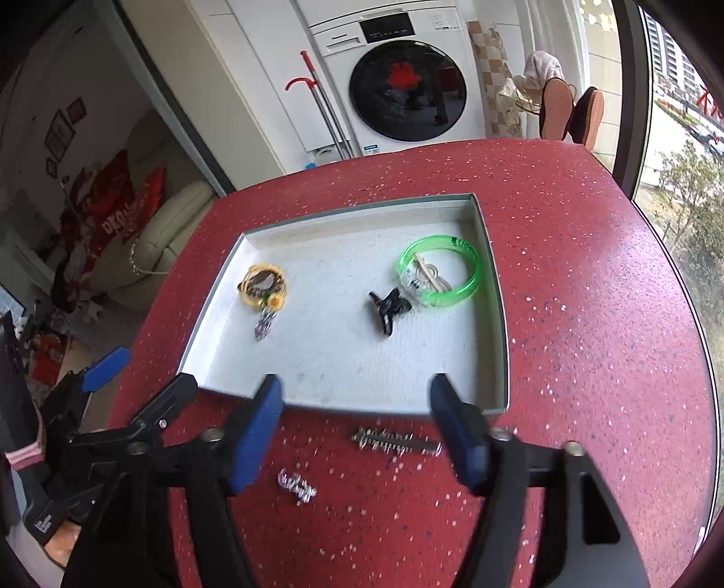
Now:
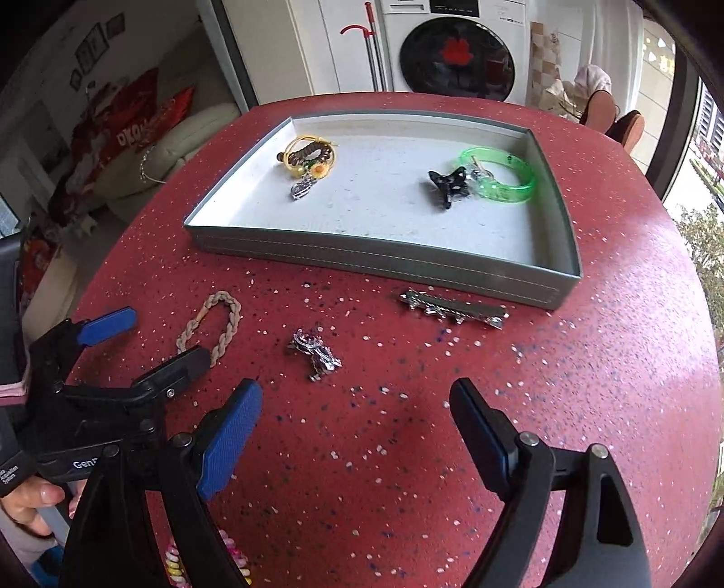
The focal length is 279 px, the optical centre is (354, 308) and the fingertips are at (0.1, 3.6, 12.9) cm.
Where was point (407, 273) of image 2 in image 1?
[358, 413]
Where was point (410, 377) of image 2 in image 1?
[367, 498]
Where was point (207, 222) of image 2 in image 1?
[194, 370]
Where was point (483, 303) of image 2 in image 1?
[422, 432]
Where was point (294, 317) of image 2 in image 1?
[276, 456]
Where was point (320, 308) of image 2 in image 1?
[295, 448]
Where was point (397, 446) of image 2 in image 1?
[363, 544]
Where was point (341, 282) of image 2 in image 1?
[308, 424]
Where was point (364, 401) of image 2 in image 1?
[335, 518]
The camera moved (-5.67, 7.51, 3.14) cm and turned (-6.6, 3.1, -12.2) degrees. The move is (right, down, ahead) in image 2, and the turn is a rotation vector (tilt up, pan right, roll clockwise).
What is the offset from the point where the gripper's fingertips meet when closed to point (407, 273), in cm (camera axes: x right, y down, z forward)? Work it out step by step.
Same point in image 1: (358, 413)
Lens distortion: too large to triangulate
Depth by eye ≈ 16.6 cm
Right of the camera = (x − centre x) × depth / focal length = (407 − 354) × 16.6 / 279 = 3.2 cm
Down from the camera = (y − centre y) × depth / focal length = (273 − 308) × 16.6 / 279 = -2.1 cm
Offset = (right, down, depth) − fingertips = (3.2, -2.1, 16.6) − (0.1, 3.6, 12.9) = (3.1, -5.7, 3.7) cm
Is that point where the fingertips would close? no
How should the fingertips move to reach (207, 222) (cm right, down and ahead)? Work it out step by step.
Same point in image 1: (194, 370)
Lens distortion: too large to triangulate
Depth by eye ≈ 21.9 cm
Right of the camera ≈ -13.3 cm
Down from the camera ≈ -7.8 cm
Offset = (right, down, depth) − fingertips = (-13.3, -7.8, 21.9) − (0.1, 3.6, 12.9) = (-13.4, -11.4, 9.0) cm
Is that point where the fingertips would close? no
